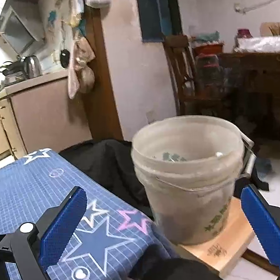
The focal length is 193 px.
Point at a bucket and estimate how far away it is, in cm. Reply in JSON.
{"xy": [189, 177], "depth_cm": 32.2}
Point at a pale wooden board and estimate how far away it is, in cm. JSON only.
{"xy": [226, 246], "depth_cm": 40.5}
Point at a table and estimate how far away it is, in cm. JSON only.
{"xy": [16, 199], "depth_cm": 33.8}
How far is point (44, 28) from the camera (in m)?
1.377
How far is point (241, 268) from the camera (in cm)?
56.8
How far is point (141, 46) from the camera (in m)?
1.297
